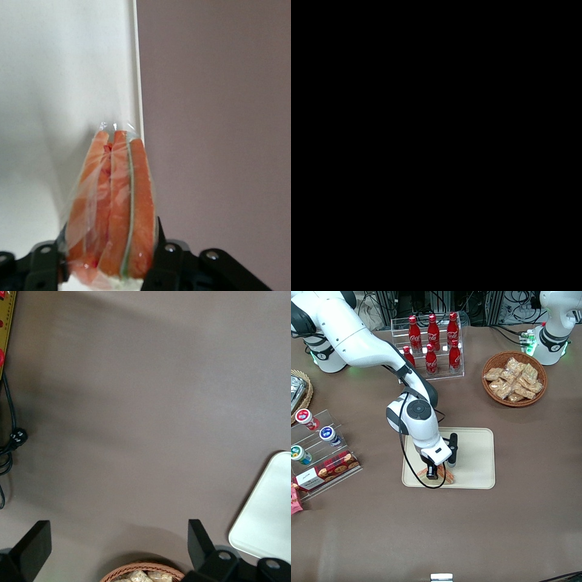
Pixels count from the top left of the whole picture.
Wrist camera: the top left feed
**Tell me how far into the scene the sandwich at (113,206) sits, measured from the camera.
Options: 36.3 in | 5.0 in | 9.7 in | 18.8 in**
5.0 in

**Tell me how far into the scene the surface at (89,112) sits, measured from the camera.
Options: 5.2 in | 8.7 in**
8.7 in

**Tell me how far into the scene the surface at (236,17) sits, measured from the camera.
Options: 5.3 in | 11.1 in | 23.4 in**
11.1 in

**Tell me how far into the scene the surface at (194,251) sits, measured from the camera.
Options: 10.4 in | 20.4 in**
10.4 in

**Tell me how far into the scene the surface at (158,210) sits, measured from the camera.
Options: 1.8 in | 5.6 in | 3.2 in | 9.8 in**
9.8 in

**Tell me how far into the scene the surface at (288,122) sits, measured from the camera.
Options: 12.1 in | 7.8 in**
12.1 in

